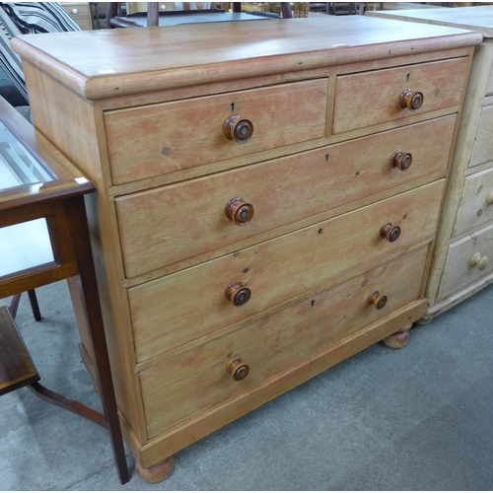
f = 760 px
width of the wooden chest of drawers seen at <250, 201> in scene (feet):
3.9
the bun foot seen at <155, 470> size along longest axis (feet):
0.3
sensor-to-bun foot seen at <155, 470> distance (feet):
6.9
the wooden chest of drawers seen at <250, 201> depth (from camera) (feet):
6.2
the drawer front seen at <273, 192> camera depth (feet):
6.3
length estimate for the wooden table leg seen at <97, 331> (feet):
2.3
